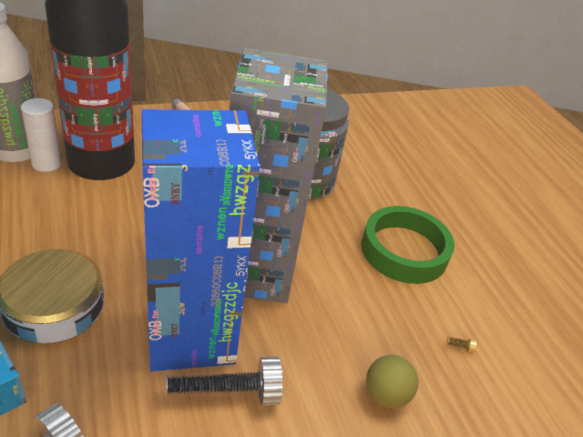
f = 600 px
Operator: The box at column 283, row 157 is how far from the camera? Give it in centimetres.
Robot: 46.2 cm
Operator: How far away does the cylinder at column 41, row 134 sit from the point where this was shot? Give it in centimetres.
Robot: 63.7 cm
Operator: At what distance from the camera does the bolt at column 463, row 343 appear? Give it in centimetres.
Robot: 55.3 cm
Operator: For my depth test, please say which of the point at column 507, row 108 and the ball at column 392, row 381 is the farther object.
Robot: the point at column 507, row 108
